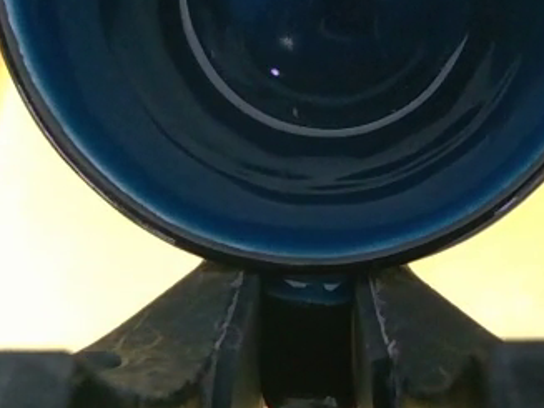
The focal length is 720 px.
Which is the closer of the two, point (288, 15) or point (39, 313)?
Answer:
Point (288, 15) is closer.
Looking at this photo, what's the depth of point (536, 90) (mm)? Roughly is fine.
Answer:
Estimated at 106 mm.
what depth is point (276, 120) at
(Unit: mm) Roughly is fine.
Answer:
138 mm from the camera.
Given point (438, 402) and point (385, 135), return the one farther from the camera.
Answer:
Looks like point (385, 135).
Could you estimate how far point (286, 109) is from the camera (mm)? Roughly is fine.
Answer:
It's about 138 mm away.
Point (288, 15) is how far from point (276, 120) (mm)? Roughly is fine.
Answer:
Somewhere around 20 mm.
